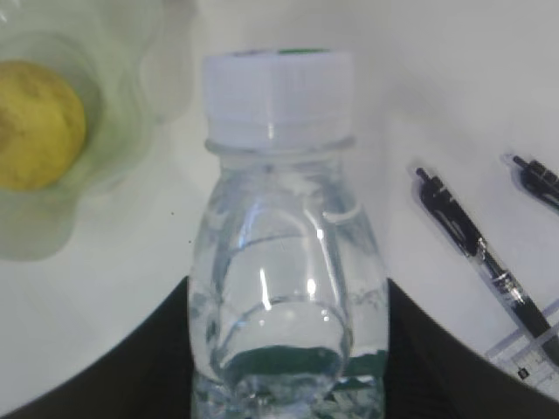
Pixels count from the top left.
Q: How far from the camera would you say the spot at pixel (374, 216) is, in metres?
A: 0.262 metres
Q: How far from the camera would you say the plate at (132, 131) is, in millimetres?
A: 283 millimetres
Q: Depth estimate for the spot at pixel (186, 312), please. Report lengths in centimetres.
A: 9.7 centimetres
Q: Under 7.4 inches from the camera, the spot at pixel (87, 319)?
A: No
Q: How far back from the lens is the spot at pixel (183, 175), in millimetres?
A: 278 millimetres
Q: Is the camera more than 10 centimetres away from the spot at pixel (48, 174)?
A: Yes
